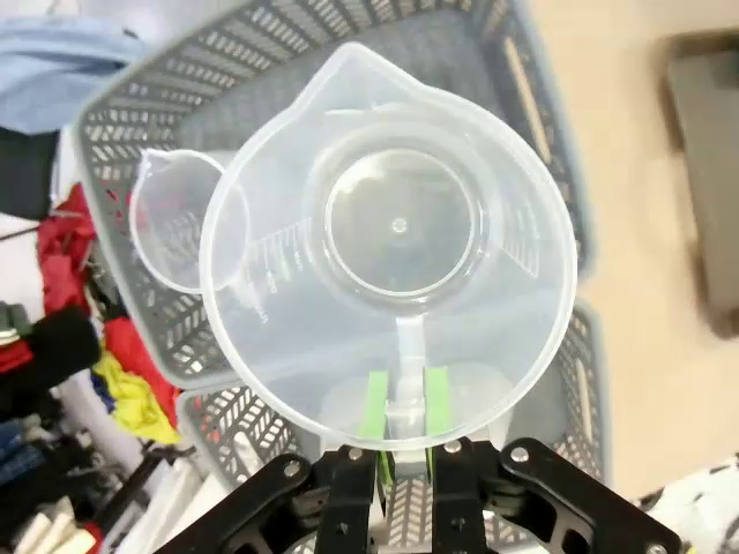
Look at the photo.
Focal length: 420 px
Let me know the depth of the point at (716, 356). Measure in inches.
approximately 13.2 in
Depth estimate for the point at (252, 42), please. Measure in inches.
approximately 9.9 in
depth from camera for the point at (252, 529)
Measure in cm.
approximately 8.3 cm
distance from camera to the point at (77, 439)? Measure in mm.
approximately 1763 mm
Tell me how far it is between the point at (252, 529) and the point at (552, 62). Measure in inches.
approximately 14.1 in
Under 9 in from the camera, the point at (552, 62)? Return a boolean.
false
